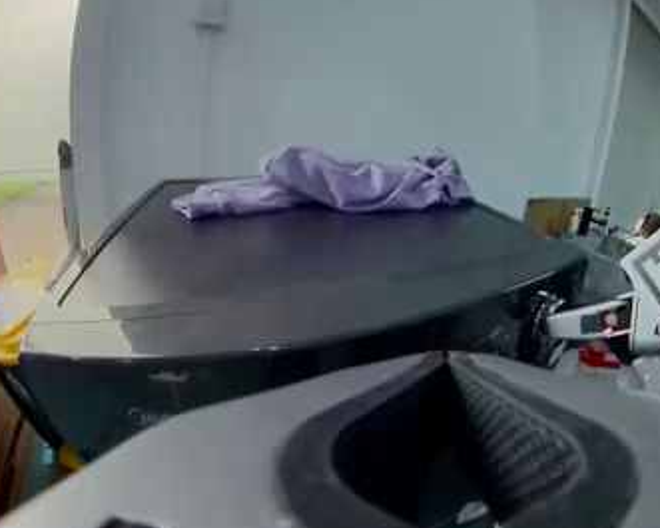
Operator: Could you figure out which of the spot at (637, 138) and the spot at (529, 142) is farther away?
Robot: the spot at (637, 138)
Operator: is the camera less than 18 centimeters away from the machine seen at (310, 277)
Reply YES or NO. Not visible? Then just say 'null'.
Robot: NO
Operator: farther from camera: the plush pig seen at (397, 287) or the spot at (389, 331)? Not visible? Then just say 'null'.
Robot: null
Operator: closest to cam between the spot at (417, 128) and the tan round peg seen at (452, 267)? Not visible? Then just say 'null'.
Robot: null
